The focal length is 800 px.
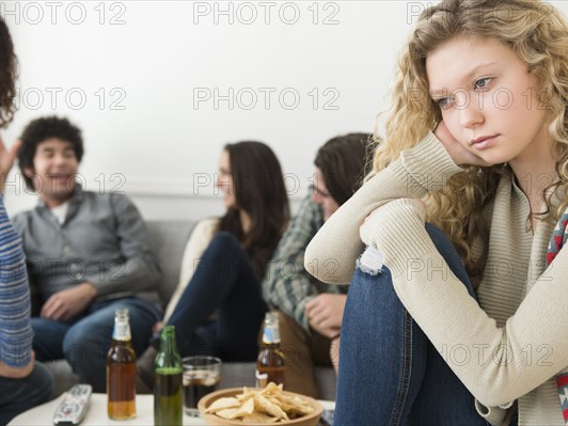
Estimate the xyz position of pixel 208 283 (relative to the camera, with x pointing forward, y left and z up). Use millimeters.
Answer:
(2281, 213, -200)

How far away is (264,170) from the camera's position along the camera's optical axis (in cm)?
267

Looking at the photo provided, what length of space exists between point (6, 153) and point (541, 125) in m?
1.75

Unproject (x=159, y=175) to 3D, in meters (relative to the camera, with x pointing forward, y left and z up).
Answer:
(3.14, 0.48, 0.15)

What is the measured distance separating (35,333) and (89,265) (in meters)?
0.39

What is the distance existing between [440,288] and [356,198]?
0.84ft

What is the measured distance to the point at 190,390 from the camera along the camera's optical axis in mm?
1693

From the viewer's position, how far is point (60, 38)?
3225 mm

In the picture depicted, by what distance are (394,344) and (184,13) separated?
2.20m

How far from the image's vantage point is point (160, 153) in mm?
3130

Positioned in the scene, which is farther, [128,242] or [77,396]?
[128,242]

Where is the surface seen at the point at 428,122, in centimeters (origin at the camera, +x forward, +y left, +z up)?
(141, -25, 16)

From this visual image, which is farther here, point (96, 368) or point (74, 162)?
point (74, 162)

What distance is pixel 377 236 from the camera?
1.20 meters

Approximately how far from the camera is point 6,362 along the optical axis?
5.83ft

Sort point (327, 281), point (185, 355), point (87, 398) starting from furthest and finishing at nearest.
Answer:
point (185, 355), point (87, 398), point (327, 281)

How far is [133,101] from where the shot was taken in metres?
3.15

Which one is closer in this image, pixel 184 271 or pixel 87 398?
pixel 87 398

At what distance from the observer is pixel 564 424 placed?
1.17 meters

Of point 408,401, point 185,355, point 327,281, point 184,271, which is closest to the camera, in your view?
point 408,401

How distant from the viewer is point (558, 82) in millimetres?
1252

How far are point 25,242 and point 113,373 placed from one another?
1.27 m

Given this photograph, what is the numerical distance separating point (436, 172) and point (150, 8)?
81.4 inches
